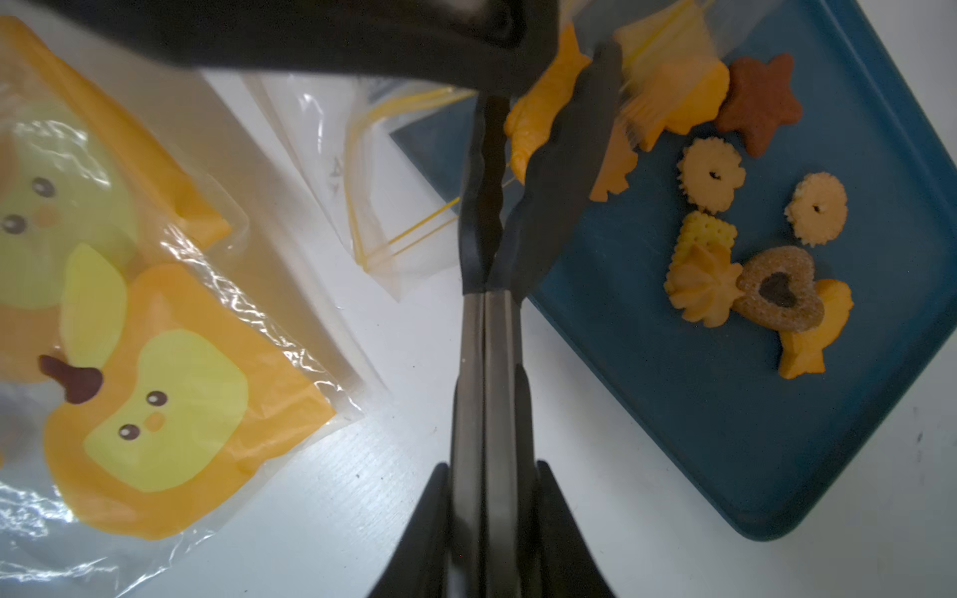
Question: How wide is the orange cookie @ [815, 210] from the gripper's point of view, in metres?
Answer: Approximately 0.041m

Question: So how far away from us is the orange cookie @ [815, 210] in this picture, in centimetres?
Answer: Approximately 22.1cm

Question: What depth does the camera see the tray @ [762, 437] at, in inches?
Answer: Approximately 9.0in

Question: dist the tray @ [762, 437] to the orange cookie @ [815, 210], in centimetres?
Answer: Approximately 14.6cm

